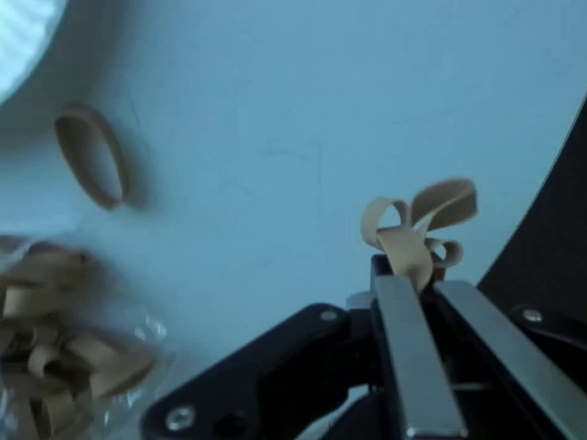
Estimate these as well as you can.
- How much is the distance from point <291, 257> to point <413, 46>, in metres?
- 0.139 m.
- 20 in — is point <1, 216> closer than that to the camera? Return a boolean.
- True
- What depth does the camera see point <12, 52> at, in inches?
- 7.7 in.
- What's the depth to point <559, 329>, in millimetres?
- 111 mm.
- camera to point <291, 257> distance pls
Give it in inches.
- 11.0 in.
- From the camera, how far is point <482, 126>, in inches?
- 9.2 in.
